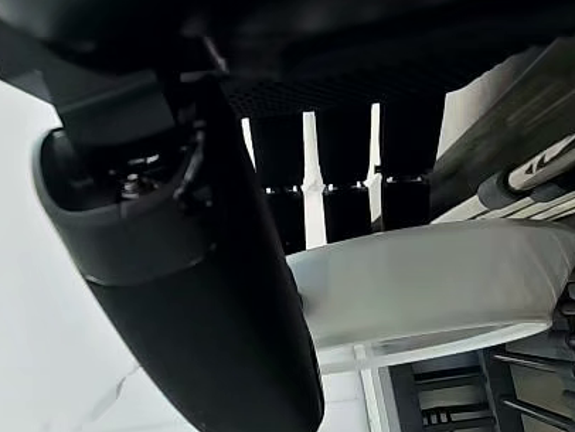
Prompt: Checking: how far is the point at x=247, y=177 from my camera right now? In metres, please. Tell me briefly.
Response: The estimated depth of the point at x=247, y=177 from the camera is 0.064 m.

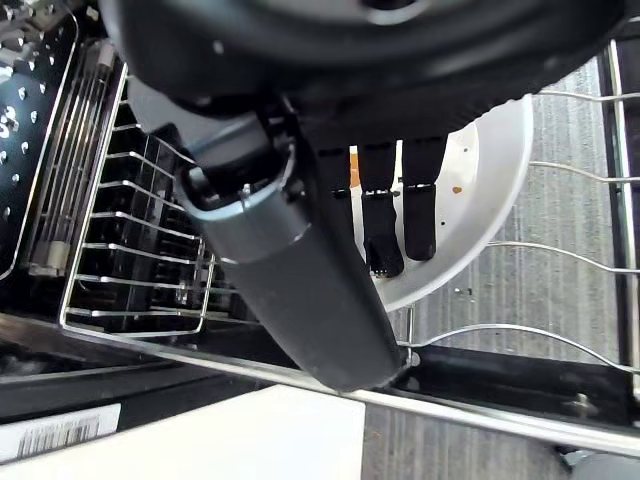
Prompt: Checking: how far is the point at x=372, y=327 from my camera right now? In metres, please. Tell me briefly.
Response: The estimated depth of the point at x=372, y=327 from the camera is 0.078 m.

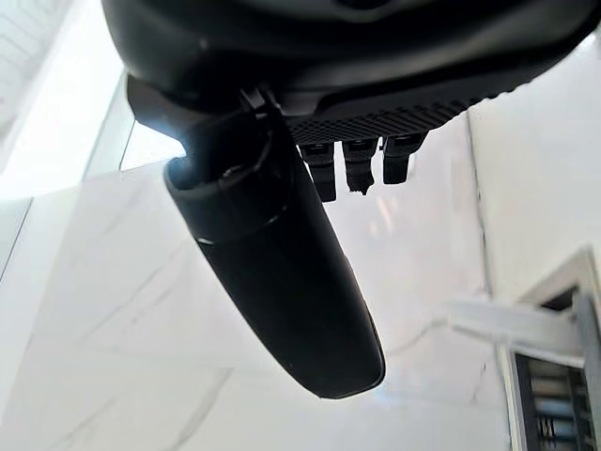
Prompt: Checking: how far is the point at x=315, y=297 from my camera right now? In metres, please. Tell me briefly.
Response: The estimated depth of the point at x=315, y=297 from the camera is 0.068 m.

